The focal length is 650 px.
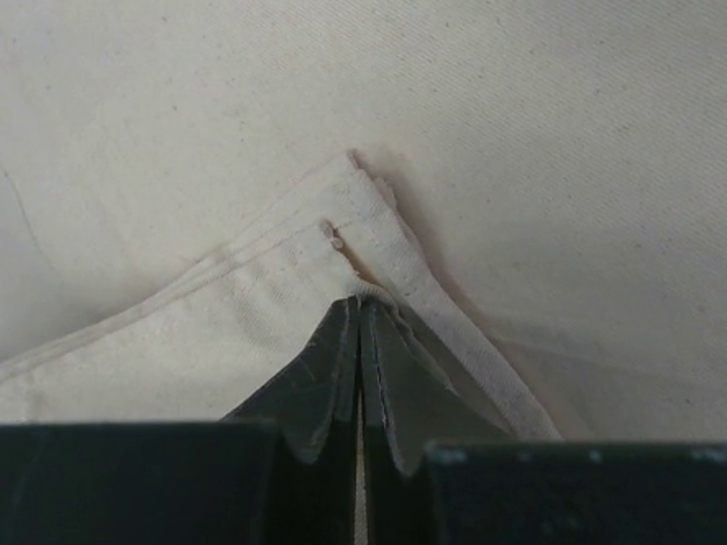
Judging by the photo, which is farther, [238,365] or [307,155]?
[238,365]

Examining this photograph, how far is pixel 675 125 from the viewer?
0.353 feet

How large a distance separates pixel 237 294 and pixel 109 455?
0.13 meters

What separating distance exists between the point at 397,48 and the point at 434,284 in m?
0.05

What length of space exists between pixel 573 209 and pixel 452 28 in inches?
1.63

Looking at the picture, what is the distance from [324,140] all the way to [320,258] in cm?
2.7

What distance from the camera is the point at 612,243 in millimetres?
119

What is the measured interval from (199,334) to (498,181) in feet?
0.30

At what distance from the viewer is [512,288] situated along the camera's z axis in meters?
0.13

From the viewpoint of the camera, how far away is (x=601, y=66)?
110 mm

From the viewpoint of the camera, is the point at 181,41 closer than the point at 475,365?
No

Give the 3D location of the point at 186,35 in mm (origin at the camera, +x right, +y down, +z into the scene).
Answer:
(-44, -58, 156)

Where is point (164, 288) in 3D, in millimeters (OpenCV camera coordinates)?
(-55, 4, 179)

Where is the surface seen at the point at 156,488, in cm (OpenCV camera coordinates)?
(-1.0, 1.1, 3.3)

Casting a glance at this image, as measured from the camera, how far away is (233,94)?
15.4 cm

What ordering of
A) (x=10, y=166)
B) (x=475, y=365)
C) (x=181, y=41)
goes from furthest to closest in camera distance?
(x=10, y=166) > (x=181, y=41) > (x=475, y=365)

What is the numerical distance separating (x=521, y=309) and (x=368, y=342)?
0.04 meters

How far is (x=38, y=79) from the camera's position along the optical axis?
191 millimetres

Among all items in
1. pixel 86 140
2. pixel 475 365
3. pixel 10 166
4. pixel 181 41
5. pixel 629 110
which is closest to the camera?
pixel 629 110

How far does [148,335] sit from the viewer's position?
0.601 feet

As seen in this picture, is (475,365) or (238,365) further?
(238,365)

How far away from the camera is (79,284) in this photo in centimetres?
21.0

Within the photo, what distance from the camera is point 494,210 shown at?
129 mm
